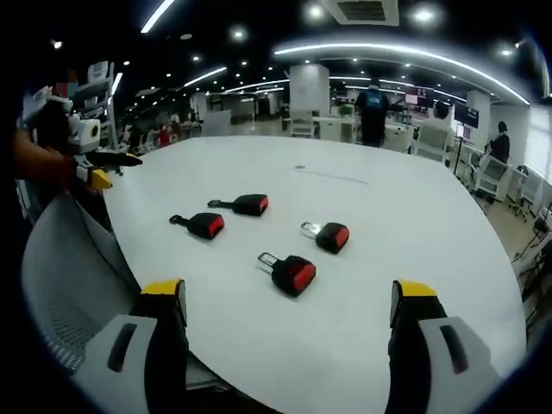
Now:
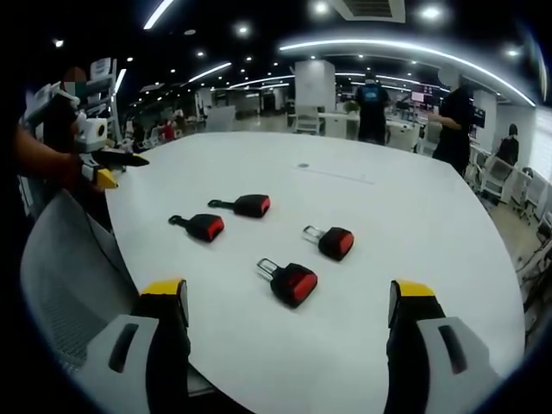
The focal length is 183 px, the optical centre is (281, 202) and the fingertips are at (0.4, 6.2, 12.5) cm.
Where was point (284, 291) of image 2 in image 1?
[284, 281]
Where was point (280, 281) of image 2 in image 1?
[280, 272]
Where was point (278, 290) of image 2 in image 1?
[278, 281]
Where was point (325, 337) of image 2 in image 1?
[326, 324]
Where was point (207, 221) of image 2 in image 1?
[208, 219]
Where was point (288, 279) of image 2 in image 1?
[288, 270]
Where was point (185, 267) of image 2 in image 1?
[185, 264]
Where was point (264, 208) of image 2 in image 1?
[262, 207]
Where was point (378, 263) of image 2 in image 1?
[373, 255]
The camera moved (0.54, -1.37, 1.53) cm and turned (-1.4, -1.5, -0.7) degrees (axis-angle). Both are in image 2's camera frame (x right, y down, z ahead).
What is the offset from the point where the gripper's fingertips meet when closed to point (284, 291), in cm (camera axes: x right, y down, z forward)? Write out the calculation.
Match in image 1: (284, 281)
Lens distortion: too large to triangulate
Depth by eye ≈ 20.4 cm
Right of the camera ≈ 0.3 cm
Down from the camera ≈ 10.9 cm
From the fingertips = (right, down, depth) − fingertips = (0.3, 10.9, 20.4) − (0.4, 6.2, 12.5) = (-0.1, 4.7, 7.9) cm
If I closed now, would that point be between the fingertips? no
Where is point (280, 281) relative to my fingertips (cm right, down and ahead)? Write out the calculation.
Match in image 1: (280, 272)
Lens distortion: too large to triangulate
Depth by eye ≈ 21.5 cm
Right of the camera ≈ -0.1 cm
Down from the camera ≈ 10.0 cm
From the fingertips = (right, down, depth) − fingertips = (-0.1, 10.0, 21.5) − (0.4, 6.2, 12.5) = (-0.5, 3.8, 9.0) cm
If I closed now, would that point be between the fingertips? no
